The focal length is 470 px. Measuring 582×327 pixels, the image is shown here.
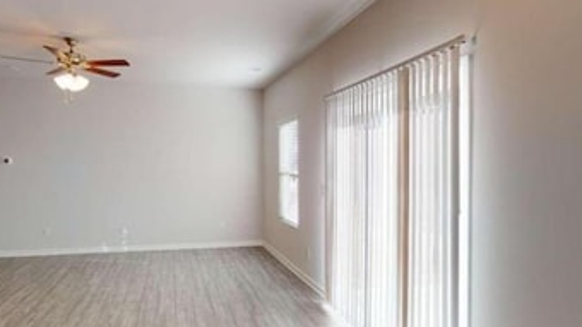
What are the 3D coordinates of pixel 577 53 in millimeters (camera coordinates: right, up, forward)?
(1163, 440, 2078)

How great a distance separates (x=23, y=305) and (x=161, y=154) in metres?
3.79

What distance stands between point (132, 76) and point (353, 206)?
175 inches

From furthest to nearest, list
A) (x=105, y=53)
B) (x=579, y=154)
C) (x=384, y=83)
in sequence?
(x=105, y=53) > (x=384, y=83) > (x=579, y=154)

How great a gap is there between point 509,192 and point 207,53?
4232 mm

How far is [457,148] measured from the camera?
2721 mm

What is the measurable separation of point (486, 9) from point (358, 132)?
1.68 m

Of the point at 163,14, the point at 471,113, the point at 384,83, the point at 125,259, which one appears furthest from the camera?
the point at 125,259

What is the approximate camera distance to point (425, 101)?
305cm

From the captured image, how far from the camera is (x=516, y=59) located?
2.41m

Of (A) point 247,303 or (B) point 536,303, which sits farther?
(A) point 247,303

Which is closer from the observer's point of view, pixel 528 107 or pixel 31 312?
pixel 528 107

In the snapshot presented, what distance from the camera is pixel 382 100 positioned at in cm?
367

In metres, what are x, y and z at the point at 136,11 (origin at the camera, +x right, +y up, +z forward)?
(-1.39, 1.35, 4.17)

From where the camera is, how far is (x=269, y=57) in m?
5.99

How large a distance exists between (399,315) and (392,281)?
0.92 feet

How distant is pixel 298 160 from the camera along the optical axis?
610 cm

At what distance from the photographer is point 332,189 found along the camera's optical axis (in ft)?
15.6

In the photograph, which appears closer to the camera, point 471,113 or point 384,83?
point 471,113

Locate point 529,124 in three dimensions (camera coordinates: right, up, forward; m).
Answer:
(1.10, 0.17, 2.31)

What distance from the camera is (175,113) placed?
7.96 metres

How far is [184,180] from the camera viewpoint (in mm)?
7975

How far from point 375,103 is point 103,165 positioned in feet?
17.7
